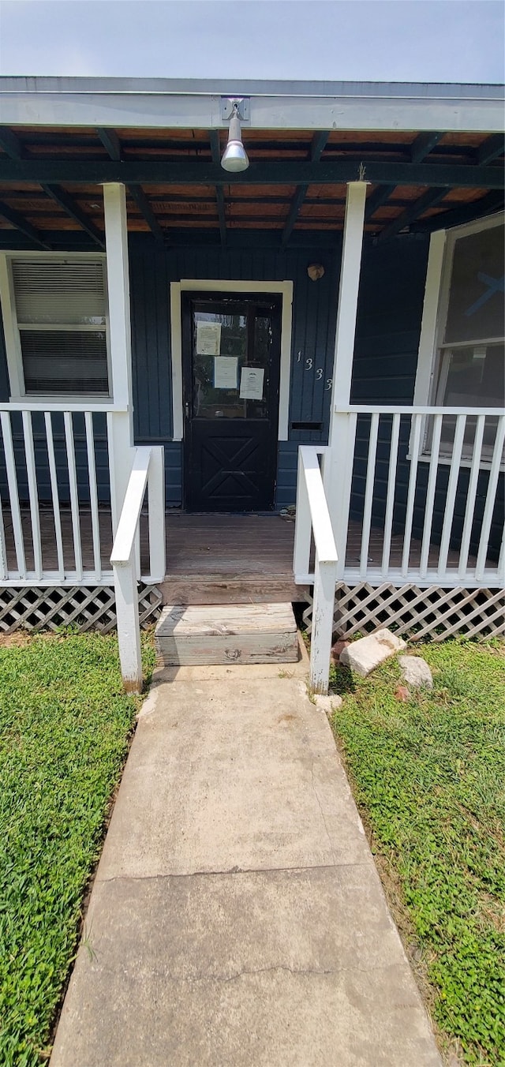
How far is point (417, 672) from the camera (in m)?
2.770
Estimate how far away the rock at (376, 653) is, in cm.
294.1
